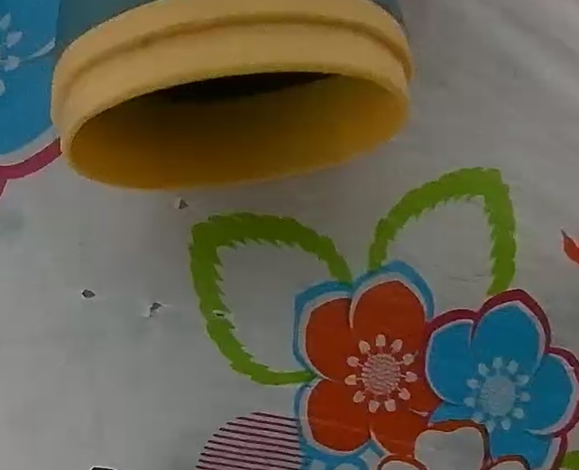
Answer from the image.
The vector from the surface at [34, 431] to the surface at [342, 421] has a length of 7.7 centimetres.
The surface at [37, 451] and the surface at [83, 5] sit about 10.3 centimetres from each other.
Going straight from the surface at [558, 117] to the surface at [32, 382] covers 14.8 centimetres.
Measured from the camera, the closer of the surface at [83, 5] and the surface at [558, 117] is the surface at [83, 5].
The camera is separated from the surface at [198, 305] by 12.5 centimetres.
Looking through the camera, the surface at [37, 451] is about 12.2 centimetres away.
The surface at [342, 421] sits 11.9 centimetres from the camera.
